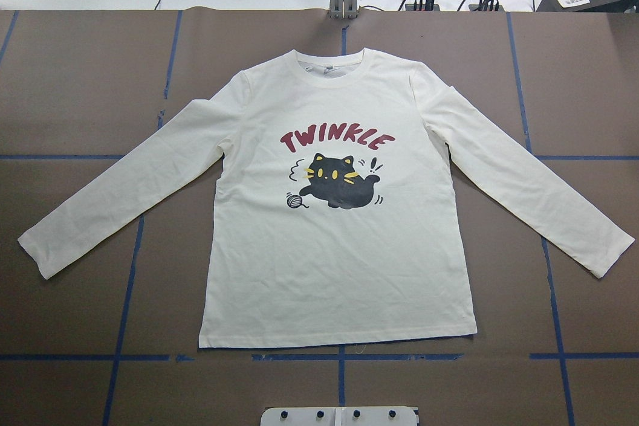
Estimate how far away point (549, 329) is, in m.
0.782
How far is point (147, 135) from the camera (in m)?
0.908
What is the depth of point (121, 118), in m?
0.929
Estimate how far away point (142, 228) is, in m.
0.837
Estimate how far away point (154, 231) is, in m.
0.833
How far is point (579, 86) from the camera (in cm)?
97.5
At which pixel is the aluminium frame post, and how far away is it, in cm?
(343, 5), 99.3 cm
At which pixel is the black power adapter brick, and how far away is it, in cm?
(613, 1), 112.3 cm
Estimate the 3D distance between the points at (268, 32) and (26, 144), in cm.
58.1
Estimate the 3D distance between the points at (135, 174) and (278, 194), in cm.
30.0
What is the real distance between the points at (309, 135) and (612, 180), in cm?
64.8
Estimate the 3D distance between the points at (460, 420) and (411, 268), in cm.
27.3
